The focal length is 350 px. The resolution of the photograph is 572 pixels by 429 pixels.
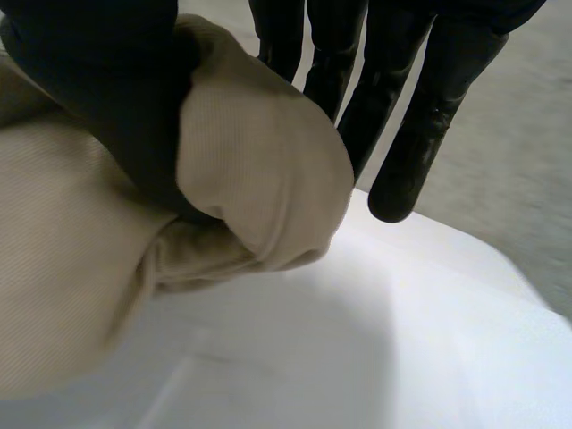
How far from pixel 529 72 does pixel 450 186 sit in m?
0.16

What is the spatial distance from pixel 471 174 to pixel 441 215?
6.6cm

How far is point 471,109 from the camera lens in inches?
17.15

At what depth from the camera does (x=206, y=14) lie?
48.1 centimetres

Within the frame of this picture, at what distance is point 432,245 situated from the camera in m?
0.37

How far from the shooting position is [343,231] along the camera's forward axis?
306 millimetres

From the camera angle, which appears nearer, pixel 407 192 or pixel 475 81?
pixel 407 192

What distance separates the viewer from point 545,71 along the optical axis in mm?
405

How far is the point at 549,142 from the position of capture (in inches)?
16.73

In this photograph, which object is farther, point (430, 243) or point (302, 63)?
point (302, 63)

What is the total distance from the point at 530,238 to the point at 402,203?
44.7 centimetres

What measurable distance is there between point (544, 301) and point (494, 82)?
0.30 meters

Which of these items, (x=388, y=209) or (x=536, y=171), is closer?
(x=388, y=209)

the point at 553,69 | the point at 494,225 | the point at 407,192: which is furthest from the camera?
the point at 494,225

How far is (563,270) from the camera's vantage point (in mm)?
463

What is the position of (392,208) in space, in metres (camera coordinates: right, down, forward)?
(0.038, -0.001, 0.121)

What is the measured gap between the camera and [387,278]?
0.832ft

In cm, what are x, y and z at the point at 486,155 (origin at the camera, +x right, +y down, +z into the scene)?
(26.0, -7.1, 44.7)

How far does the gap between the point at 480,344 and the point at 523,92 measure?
34.3cm

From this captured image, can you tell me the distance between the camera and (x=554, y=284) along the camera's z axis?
1.544 feet

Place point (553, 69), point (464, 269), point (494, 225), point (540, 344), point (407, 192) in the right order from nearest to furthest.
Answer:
point (407, 192)
point (540, 344)
point (464, 269)
point (553, 69)
point (494, 225)

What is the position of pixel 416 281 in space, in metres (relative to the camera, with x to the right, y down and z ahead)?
(0.102, 0.053, 0.269)

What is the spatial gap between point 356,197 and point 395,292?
0.700 feet
